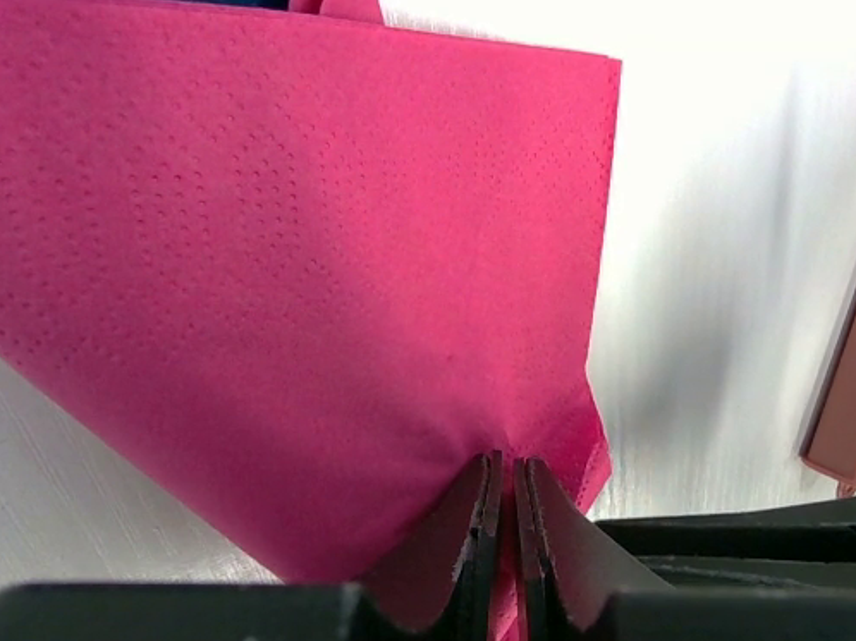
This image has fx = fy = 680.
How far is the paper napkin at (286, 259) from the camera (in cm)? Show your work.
Physical span: about 8.4 cm
Edge pixels: (259, 561), (308, 15)
Span in pixels = sqrt((308 - 259)^2 + (561 - 15)^2) = 548 px
Distance from the camera = focal length * physical span / span in pixels = 680 * 8.4 / 548 = 10.4 cm
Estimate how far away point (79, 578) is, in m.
0.110
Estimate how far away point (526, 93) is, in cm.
12.3
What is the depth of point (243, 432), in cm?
10.3
